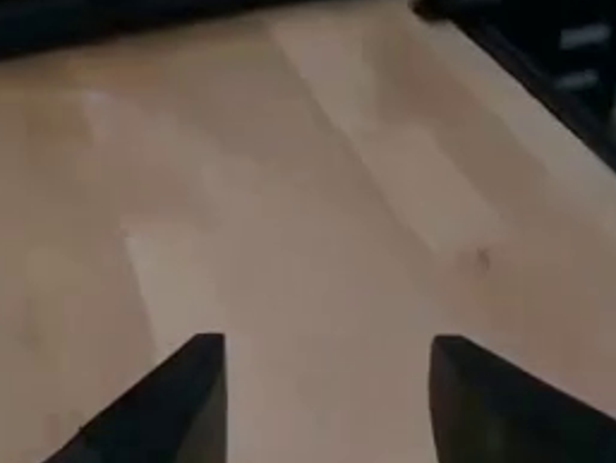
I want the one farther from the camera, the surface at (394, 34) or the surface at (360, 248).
the surface at (394, 34)

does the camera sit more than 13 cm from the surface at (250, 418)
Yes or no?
yes

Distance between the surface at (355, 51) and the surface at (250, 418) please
roughly 27.0 cm

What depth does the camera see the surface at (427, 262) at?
roughly 35.4 cm

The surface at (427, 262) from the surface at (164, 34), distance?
roughly 24.9 cm

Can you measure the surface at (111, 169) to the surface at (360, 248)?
roughly 13.8 cm

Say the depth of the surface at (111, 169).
roughly 39.9 cm

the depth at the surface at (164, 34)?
roughly 49.7 cm

